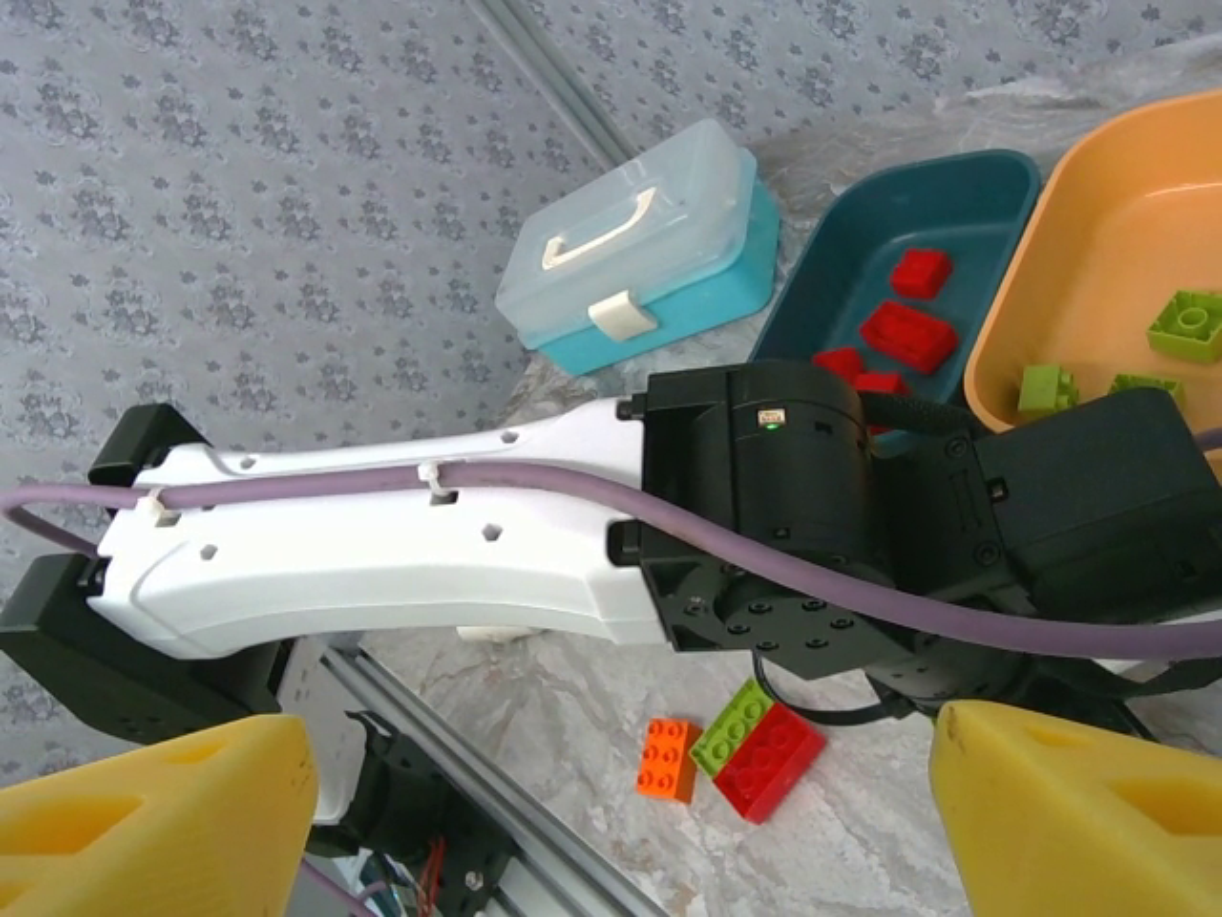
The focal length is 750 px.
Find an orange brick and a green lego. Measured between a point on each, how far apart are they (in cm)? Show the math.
Orange brick: at (669, 768), depth ≈ 47.1 cm
Green lego: at (745, 711), depth ≈ 46.8 cm
Gap across the image ≈ 6.1 cm
Depth gap = 47.1 − 46.8 = 0.3 cm
Total distance = √(gap across the image² + depth gap²) = √(6.1² + 0.3²) = 6.1 cm
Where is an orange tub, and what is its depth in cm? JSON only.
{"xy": [1121, 234], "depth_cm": 48.1}
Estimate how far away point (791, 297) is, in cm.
57.5
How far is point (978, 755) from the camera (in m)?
0.082
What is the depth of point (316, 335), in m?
0.797
